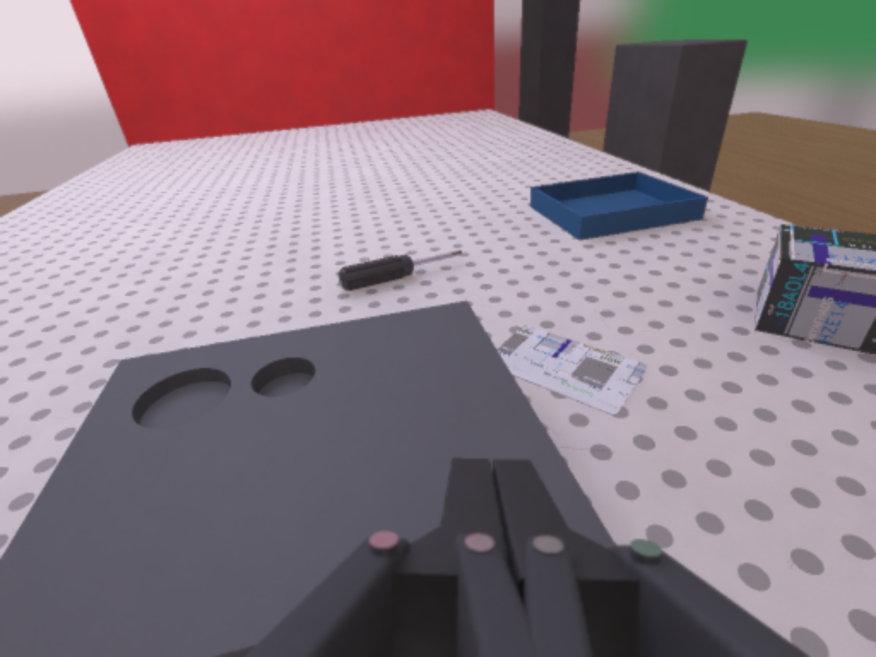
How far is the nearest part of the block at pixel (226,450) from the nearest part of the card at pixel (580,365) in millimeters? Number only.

10

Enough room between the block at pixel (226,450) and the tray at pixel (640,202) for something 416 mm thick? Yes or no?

no

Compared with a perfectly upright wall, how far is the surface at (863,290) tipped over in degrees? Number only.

0

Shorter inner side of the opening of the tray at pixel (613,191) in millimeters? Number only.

110

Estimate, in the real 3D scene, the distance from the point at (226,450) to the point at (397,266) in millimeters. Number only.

242

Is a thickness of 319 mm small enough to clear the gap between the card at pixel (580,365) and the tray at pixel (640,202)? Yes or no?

no

